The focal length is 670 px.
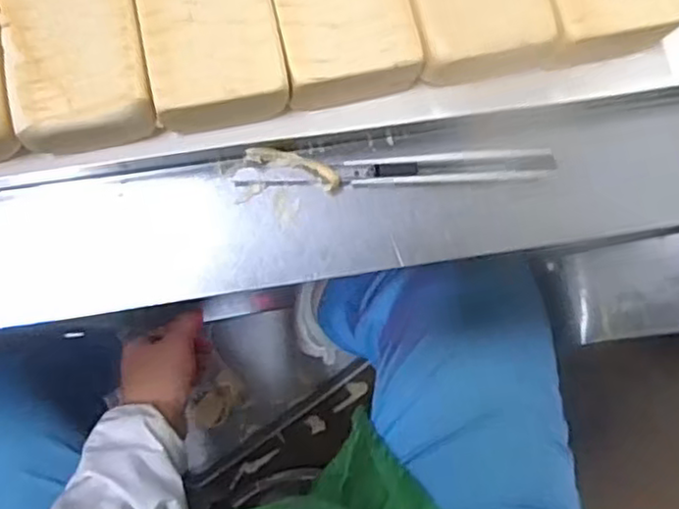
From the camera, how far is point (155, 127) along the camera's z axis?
37.6 cm

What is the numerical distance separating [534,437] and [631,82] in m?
0.299

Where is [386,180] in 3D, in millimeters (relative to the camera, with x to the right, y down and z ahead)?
(27, -46, 408)

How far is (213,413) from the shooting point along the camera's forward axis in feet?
3.937

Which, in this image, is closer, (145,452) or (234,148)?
(234,148)

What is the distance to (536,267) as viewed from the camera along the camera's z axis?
2.019 feet

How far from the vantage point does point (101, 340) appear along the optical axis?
0.848 m

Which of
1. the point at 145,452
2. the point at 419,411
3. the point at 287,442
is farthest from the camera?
the point at 287,442

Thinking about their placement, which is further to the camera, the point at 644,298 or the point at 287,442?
the point at 287,442

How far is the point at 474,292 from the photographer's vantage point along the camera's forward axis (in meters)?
0.606

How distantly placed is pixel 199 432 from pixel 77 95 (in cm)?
92.9

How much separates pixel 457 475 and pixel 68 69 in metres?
0.423

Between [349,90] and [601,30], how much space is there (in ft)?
0.489

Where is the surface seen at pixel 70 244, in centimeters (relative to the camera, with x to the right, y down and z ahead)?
(-19.1, -0.8, 46.3)

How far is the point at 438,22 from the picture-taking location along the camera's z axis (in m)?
0.379

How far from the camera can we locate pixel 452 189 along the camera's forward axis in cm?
42.4

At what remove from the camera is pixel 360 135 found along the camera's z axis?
416 millimetres

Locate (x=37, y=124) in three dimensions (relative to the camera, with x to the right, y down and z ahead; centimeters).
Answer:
(-16.4, -7.1, 34.6)

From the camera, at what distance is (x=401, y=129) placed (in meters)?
0.424

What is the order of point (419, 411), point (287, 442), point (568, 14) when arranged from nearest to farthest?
point (568, 14)
point (419, 411)
point (287, 442)

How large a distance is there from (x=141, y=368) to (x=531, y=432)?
326 mm

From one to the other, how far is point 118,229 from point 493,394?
33.5 cm

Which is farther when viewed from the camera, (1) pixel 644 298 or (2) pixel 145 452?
(1) pixel 644 298
